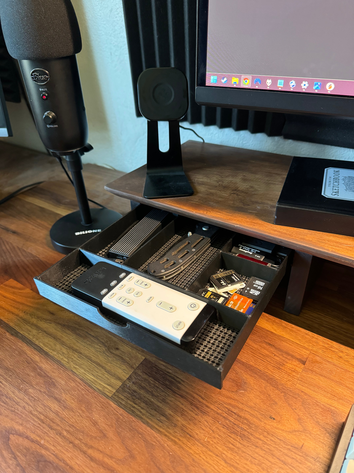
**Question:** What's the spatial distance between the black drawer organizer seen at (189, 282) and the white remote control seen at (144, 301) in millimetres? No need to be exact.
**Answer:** 83

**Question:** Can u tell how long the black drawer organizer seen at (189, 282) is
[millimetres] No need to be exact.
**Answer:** 223

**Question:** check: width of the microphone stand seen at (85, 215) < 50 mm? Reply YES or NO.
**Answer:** NO

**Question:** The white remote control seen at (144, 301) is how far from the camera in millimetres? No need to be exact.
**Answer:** 412

